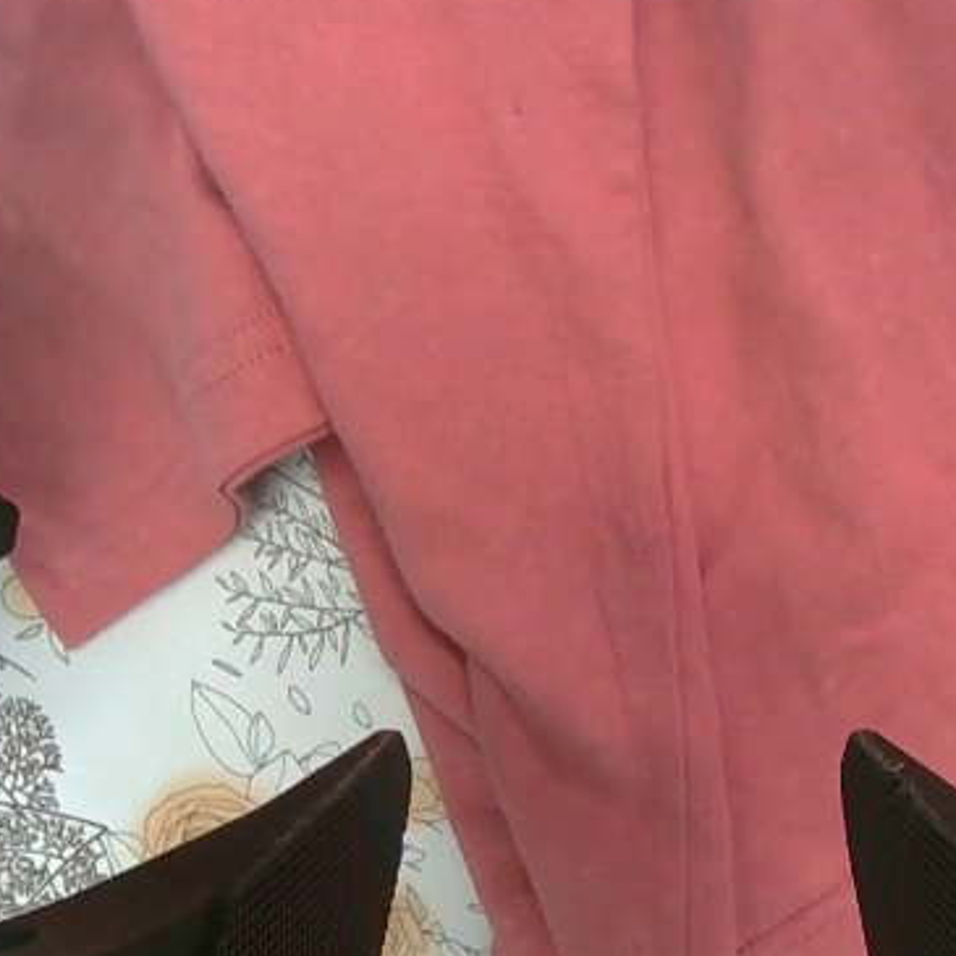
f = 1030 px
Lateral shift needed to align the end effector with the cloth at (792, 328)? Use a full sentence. The side offset from the fingertips to the cloth at (792, 328) works out to 0.034 m right.
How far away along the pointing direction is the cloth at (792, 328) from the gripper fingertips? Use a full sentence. The fingertips would draw even with the cloth at (792, 328) after a forward move of 0.103 m.
